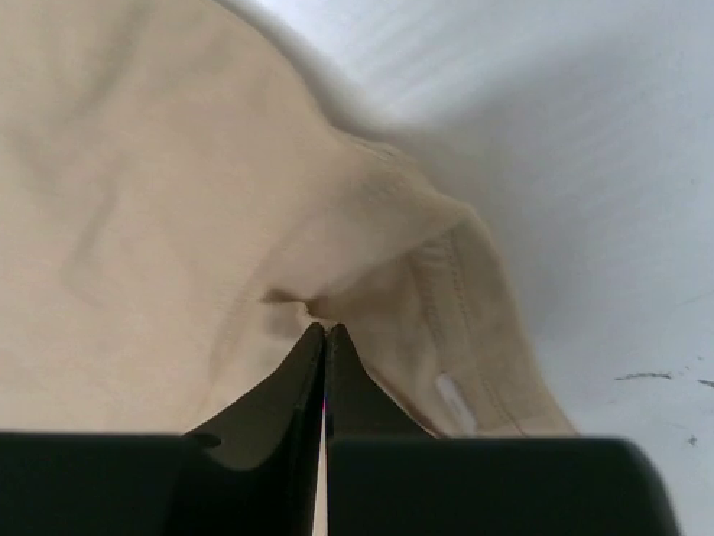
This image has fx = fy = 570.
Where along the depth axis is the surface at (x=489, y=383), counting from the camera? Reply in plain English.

In camera coordinates, the surface at (x=489, y=383) has a depth of 6.9 inches.

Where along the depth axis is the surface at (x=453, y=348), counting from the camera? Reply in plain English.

In camera coordinates, the surface at (x=453, y=348) has a depth of 6.7 inches.

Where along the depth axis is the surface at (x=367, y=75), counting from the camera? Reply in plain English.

In camera coordinates, the surface at (x=367, y=75) has a depth of 5.0 inches.

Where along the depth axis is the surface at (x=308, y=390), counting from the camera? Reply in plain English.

In camera coordinates, the surface at (x=308, y=390) has a depth of 4.0 inches.

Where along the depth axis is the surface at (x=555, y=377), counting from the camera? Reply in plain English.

In camera coordinates, the surface at (x=555, y=377) has a depth of 6.9 inches.

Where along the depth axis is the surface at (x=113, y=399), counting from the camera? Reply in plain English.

In camera coordinates, the surface at (x=113, y=399) has a depth of 8.0 inches.

